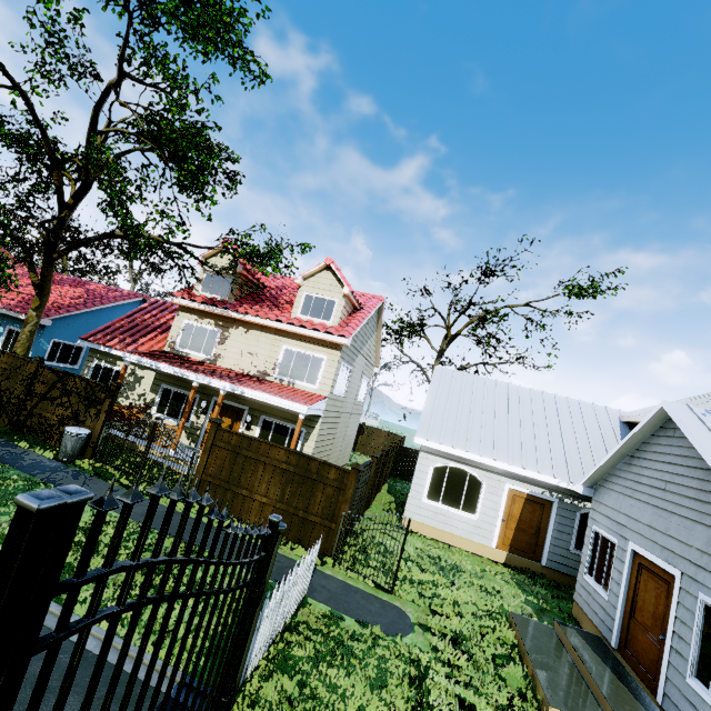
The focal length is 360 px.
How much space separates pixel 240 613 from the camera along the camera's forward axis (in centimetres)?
422

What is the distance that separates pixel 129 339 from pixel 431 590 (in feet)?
56.0

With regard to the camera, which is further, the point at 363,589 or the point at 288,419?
the point at 288,419

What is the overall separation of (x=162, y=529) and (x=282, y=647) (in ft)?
16.5

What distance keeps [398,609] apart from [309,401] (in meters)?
6.75

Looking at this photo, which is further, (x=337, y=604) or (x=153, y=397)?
(x=153, y=397)

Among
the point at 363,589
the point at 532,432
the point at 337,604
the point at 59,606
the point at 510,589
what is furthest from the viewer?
the point at 532,432

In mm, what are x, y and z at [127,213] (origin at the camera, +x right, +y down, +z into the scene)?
(-8424, -5226, 13117)

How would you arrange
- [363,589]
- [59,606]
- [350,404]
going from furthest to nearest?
[350,404] > [363,589] > [59,606]

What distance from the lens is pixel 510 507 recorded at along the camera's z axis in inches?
494

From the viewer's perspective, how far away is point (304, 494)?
9688 mm

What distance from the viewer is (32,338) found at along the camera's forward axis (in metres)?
14.8

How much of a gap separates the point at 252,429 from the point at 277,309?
203 inches

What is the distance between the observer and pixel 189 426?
15.1m

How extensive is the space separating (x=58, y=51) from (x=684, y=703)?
23848 mm

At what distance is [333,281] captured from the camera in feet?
49.0

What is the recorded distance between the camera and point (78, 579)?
6.18 ft

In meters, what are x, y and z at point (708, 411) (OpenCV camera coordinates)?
(7.35, 1.17, 7.41)

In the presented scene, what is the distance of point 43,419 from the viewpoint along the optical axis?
1187cm

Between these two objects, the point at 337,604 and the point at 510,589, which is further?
the point at 510,589

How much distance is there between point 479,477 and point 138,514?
1067cm

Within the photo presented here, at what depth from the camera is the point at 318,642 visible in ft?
20.3

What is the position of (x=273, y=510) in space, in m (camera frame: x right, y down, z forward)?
(-2.25, 4.27, 9.79)
